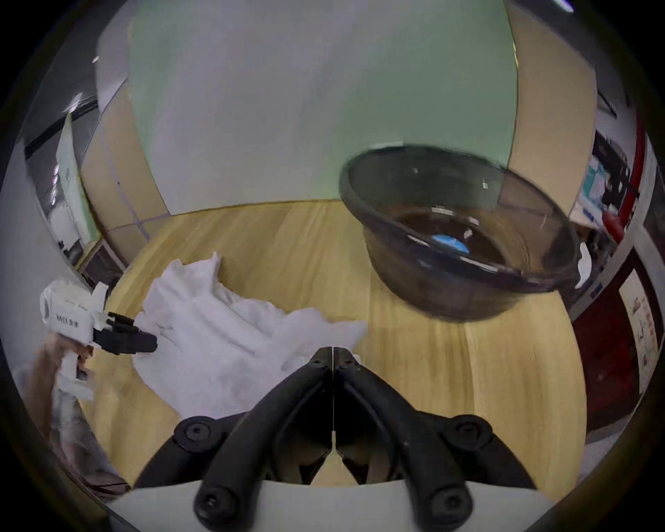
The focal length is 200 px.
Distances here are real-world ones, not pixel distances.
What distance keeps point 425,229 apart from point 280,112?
0.410m

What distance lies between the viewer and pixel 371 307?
270 mm

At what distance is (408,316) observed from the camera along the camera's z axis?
25.2cm

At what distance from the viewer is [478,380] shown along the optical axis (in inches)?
6.78

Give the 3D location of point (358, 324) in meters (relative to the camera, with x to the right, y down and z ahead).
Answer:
(0.034, 0.075, 0.247)

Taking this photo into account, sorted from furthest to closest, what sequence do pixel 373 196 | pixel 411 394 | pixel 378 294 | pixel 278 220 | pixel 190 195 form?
pixel 190 195 > pixel 278 220 > pixel 373 196 > pixel 378 294 > pixel 411 394

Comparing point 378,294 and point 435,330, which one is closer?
point 435,330

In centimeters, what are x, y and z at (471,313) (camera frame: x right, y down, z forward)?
(18.0, 6.1, 21.0)

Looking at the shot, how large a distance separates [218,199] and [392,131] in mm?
535

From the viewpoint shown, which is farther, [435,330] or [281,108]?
[281,108]

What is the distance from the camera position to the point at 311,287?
0.304 metres

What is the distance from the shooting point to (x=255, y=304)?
273mm

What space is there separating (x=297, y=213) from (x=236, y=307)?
272 mm

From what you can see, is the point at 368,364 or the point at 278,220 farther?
the point at 278,220

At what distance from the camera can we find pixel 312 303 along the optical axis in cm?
28.4

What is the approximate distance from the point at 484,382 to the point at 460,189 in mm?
380

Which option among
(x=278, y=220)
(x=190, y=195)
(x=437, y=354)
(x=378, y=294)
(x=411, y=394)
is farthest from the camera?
(x=190, y=195)

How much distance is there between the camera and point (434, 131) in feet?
1.048

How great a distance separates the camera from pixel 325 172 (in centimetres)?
44.4

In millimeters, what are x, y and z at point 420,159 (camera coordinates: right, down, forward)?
(184, -222, 344)

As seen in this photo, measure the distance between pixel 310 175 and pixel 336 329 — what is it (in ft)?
1.233

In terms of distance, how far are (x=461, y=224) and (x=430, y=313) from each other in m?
0.248

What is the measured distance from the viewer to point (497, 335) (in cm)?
20.3
